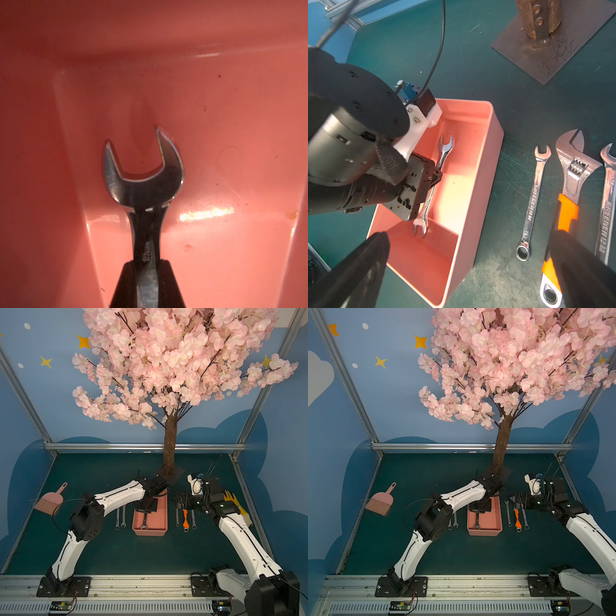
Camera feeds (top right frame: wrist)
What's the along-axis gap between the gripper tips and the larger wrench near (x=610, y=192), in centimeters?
10.5 centimeters

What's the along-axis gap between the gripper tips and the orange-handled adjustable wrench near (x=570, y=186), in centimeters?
12.2 centimeters

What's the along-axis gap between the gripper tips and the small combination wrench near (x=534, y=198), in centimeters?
13.0 centimeters

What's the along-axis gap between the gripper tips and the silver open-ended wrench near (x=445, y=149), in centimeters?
23.7 centimeters

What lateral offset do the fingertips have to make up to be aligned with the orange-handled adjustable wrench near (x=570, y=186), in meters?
Right: 0.140 meters

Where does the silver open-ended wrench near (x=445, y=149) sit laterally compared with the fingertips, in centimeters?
Left: 3.8 centimeters

